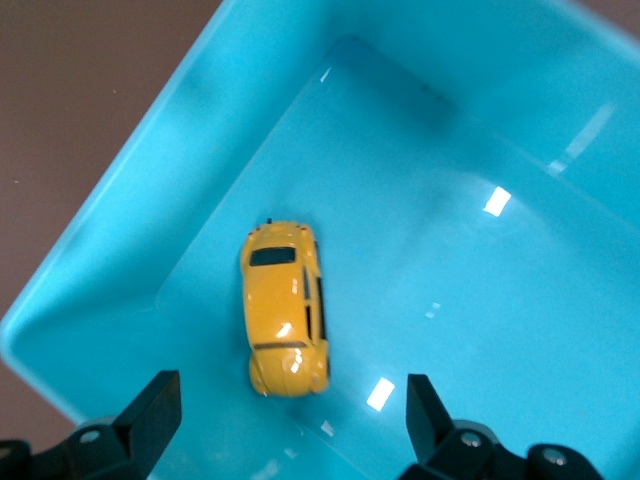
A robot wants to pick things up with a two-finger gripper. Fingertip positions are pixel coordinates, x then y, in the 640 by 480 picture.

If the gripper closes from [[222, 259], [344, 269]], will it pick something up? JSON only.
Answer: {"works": false, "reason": "blocked"}

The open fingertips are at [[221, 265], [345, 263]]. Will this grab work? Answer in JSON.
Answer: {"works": false, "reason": "blocked"}

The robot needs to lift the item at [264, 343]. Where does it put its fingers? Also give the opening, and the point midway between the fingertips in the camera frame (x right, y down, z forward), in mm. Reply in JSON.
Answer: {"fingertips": [[239, 309], [338, 302]], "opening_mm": 62, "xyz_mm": [-21, 39, 236]}

